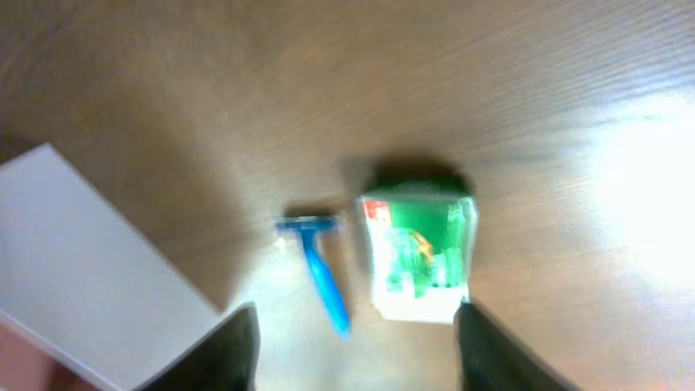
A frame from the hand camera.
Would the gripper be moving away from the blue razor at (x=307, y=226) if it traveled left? No.
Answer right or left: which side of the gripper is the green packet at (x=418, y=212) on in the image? Right.
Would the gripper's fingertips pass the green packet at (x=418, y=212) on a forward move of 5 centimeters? No.
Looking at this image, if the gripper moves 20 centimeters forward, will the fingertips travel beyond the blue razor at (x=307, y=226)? Yes.
